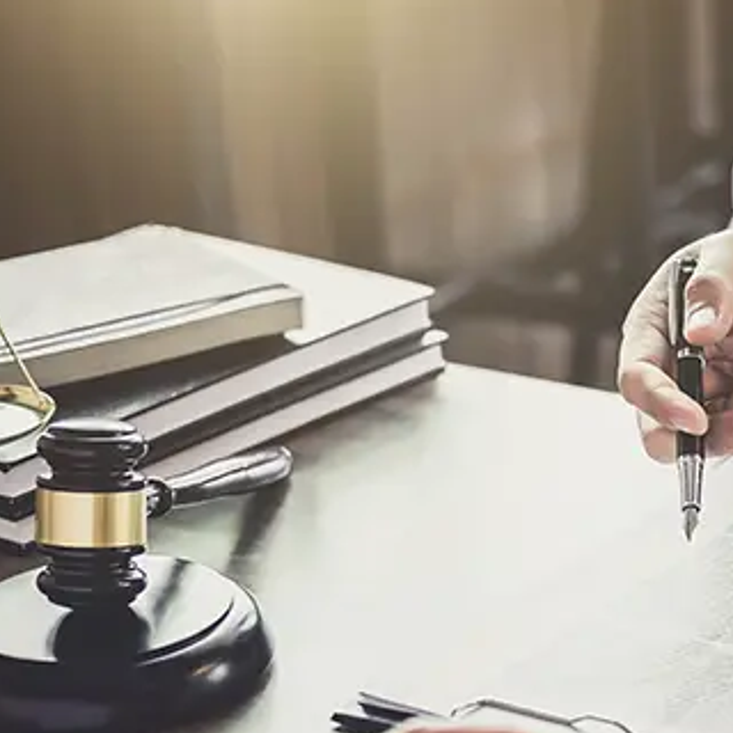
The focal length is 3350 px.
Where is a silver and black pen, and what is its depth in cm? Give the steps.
Location: (690, 388)
Endpoints: (681, 257), (690, 537)
Apparent size = √((690 − 681)² + (537 − 257)²) = 280 px
Real size ≈ 12.9 cm
Distance from the camera = focal length × real size / apparent size = 3350 × 12.9 / 280 = 154.3 cm
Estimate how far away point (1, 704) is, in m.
1.373
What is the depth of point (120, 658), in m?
1.382
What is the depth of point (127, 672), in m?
1.377
